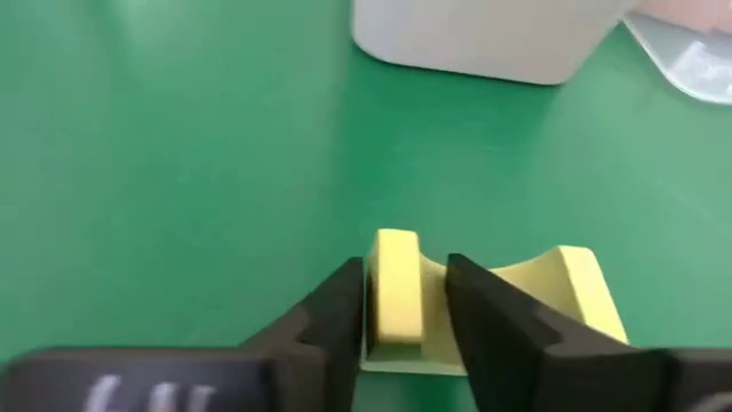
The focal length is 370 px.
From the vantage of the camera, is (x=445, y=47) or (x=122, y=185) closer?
(x=122, y=185)

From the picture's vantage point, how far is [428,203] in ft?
0.422

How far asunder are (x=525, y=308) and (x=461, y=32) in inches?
5.20

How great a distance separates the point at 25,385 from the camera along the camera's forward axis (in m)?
0.035

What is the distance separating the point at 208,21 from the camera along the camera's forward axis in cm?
16.5

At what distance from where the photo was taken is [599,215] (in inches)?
5.42

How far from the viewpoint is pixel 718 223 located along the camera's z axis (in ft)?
0.474

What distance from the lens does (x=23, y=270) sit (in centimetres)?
9.6

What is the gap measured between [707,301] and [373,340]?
0.121 meters

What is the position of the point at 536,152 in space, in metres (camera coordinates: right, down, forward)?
(0.070, -0.023, 0.151)

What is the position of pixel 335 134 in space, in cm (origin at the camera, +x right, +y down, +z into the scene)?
(-1.2, -2.8, 14.0)

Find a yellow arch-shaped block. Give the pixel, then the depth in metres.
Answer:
[394, 299], 0.084 metres

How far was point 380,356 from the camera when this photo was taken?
8.5 cm

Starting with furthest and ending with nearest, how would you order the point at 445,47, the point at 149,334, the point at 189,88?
1. the point at 445,47
2. the point at 189,88
3. the point at 149,334

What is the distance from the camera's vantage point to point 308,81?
153 mm

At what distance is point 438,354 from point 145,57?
15.5 centimetres

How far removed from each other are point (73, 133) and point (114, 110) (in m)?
0.015

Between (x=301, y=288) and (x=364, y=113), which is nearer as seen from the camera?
(x=301, y=288)
